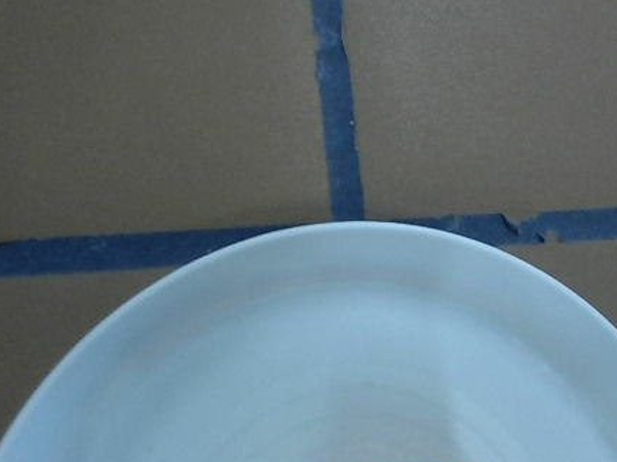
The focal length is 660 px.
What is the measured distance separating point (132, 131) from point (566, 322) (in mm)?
129

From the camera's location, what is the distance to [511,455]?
0.579 feet

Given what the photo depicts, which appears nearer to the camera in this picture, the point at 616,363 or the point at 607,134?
the point at 616,363

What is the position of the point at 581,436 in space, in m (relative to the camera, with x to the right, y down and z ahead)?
(0.074, 0.056, 0.175)

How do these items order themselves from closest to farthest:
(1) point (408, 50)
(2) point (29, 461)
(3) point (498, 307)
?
(2) point (29, 461) < (3) point (498, 307) < (1) point (408, 50)

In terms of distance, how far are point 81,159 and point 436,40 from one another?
0.110m

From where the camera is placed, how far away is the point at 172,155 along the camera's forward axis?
0.614 ft

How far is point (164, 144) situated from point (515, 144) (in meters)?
0.103

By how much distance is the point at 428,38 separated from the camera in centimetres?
20.1

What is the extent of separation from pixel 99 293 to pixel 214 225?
3.5cm

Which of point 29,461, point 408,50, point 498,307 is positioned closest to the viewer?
point 29,461

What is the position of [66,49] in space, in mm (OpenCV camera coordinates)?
(-67, -51, 190)

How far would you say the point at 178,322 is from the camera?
164 mm

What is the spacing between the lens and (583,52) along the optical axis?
206mm

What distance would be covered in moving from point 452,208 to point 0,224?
12.4 cm

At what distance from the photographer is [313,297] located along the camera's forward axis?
0.173 metres

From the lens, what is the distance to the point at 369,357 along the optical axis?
17.6 cm

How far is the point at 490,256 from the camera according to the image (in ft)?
0.559

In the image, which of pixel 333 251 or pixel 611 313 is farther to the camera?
pixel 611 313

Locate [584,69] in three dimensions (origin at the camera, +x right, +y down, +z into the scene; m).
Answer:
(0.087, -0.051, 0.204)

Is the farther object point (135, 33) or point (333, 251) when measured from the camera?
point (135, 33)

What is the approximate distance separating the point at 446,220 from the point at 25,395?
12.2 centimetres

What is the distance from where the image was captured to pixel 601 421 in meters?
0.174
